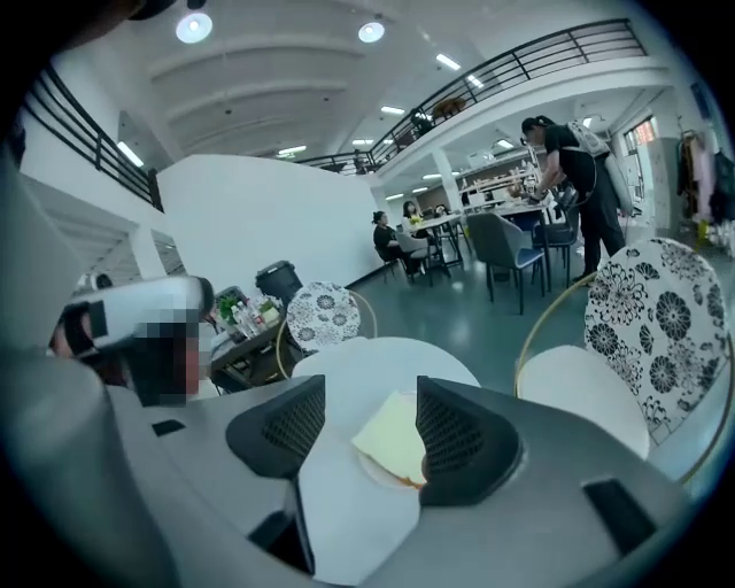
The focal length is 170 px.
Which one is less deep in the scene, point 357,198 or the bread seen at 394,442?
I'd say the bread seen at 394,442.
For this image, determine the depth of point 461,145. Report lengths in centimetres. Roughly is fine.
Around 313 centimetres.
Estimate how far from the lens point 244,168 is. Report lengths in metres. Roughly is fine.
The depth is 2.15 metres.
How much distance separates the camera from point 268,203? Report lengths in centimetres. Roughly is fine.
It's roughly 241 centimetres from the lens.
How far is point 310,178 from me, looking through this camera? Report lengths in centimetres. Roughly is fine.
The camera is 277 centimetres from point 310,178.
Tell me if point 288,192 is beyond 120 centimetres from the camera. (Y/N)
Y
